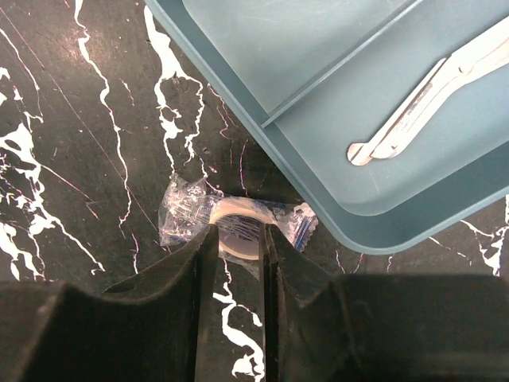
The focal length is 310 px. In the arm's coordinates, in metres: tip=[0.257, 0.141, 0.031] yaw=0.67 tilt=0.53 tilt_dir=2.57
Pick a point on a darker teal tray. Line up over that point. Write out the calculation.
Darker teal tray: pixel (318, 48)
Going straight down, the gripper lands at: (243, 217)
Offset right in the image ≈ 0.031 m
Offset up in the image ≈ 0.080 m
Image right, in the arm's axes = (cos(yaw), sin(yaw)) = (cos(0.67), sin(0.67)) = (0.784, 0.621)
Image up, in the arm's axes = (-sin(yaw), cos(yaw)) = (-0.621, 0.784)
Move = offset right × image right + offset up × image up = 0.031 × (0.784, 0.621) + 0.080 × (-0.621, 0.784) = (-0.025, 0.082) m
Target = tip + move = (0.257, 0.141) + (-0.025, 0.082) = (0.232, 0.223) m
Length of the move = √((-0.025)² + 0.082²) = 0.086 m
Lined up before moving (within 0.02 m)? 0.086 ≥ 0.02, so no
